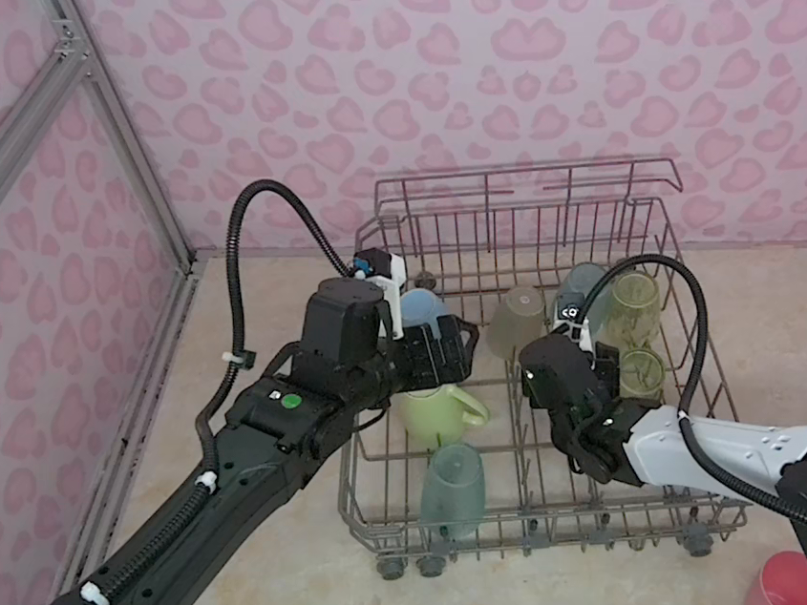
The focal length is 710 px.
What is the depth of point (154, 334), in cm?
117.7
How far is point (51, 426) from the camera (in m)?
0.920
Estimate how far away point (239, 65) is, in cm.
99.8
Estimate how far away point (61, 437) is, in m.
0.939
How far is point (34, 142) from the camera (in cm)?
82.4
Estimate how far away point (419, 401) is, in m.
0.881
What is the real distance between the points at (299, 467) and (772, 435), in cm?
37.3
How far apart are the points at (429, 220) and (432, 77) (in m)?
0.204
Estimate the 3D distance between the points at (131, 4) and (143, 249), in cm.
38.8
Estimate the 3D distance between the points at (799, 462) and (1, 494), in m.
0.854
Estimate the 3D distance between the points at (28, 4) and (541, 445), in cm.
84.3
